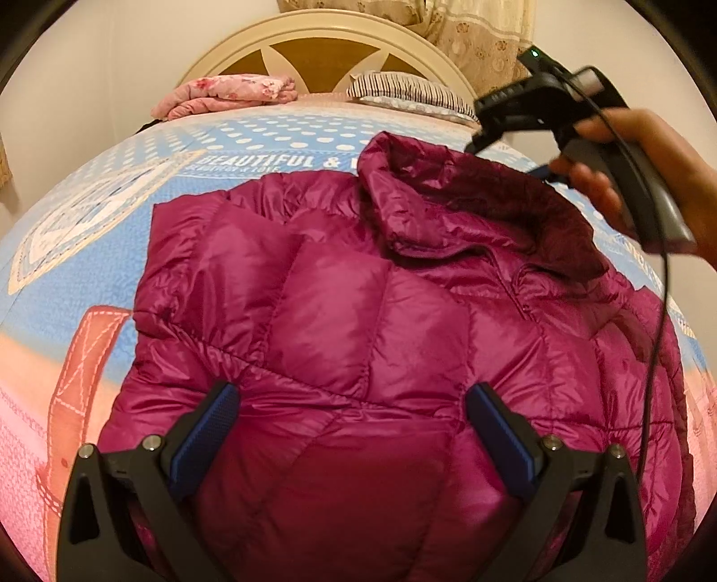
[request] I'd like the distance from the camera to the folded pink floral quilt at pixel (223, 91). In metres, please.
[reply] 0.648 metres
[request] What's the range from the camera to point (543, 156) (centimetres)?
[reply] 123.8 centimetres
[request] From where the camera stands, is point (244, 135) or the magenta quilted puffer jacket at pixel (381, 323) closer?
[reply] the magenta quilted puffer jacket at pixel (381, 323)
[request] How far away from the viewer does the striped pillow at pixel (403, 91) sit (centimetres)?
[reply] 87.1 centimetres
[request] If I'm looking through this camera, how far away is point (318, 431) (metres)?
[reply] 0.092 metres
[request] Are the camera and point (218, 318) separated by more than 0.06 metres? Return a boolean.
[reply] true
